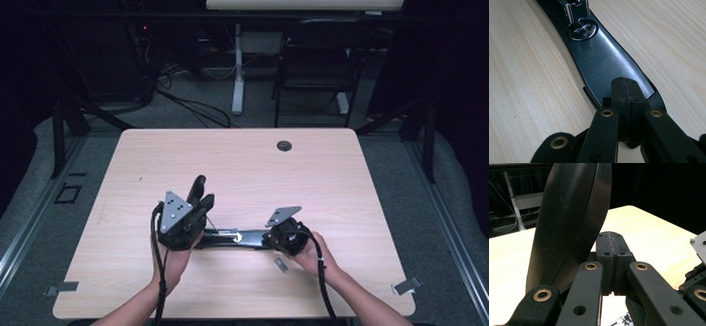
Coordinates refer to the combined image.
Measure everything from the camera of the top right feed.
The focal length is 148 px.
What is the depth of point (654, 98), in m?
0.114
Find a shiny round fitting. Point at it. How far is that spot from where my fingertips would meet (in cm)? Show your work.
Where the fingertips would meet: at (621, 90), depth ≈ 11.2 cm
Shiny round fitting: at (582, 30), depth ≈ 13.4 cm
Forward = object depth - fingertip depth = 13.4 - 11.2 = 2.2 cm
Right of the fingertips ≈ -3.4 cm
Down from the fingertips ≈ -5.3 cm
Distance = √(forward² + right² + down²) = √(2.2² + (-3.4)² + (-5.3)²) = 6.7 cm
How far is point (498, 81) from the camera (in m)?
0.130
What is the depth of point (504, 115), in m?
0.120
